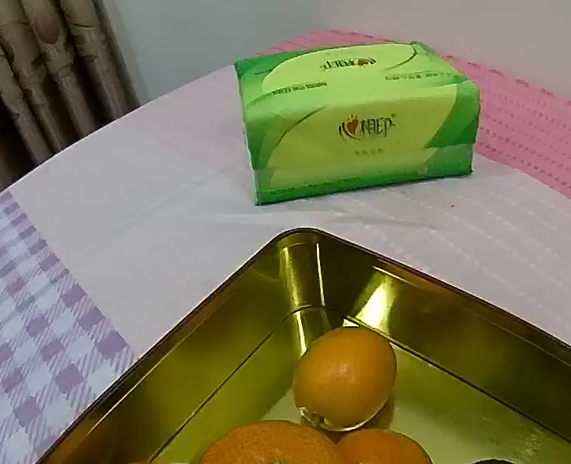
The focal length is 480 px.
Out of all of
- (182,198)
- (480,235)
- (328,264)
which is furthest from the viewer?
(182,198)

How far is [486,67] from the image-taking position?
17.91 inches

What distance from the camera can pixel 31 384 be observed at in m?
0.226

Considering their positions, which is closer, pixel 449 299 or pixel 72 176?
pixel 449 299

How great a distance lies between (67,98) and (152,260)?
37.61 inches

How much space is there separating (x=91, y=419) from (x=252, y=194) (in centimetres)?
19.8

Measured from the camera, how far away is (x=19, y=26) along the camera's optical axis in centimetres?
95.3

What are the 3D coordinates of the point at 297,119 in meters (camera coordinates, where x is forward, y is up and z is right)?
(0.273, 0.065, 0.007)

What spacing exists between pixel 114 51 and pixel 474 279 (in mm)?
1108

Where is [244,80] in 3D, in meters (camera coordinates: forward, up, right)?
(0.304, 0.099, -0.025)

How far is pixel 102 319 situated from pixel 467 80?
25.6 cm

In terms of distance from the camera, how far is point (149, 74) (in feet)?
3.370

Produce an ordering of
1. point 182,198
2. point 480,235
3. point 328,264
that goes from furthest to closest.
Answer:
point 182,198
point 480,235
point 328,264

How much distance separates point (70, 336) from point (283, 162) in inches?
6.24

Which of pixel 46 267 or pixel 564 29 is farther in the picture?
pixel 564 29

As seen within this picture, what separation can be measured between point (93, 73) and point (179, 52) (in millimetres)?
318

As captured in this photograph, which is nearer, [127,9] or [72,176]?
[72,176]

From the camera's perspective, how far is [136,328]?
0.244m

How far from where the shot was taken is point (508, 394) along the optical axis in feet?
0.568

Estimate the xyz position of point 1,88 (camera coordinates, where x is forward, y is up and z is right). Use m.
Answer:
(0.963, 0.375, -0.642)

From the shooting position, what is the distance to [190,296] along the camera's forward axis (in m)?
0.256

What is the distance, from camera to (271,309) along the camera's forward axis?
20.9 centimetres

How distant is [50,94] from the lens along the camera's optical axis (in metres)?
1.052
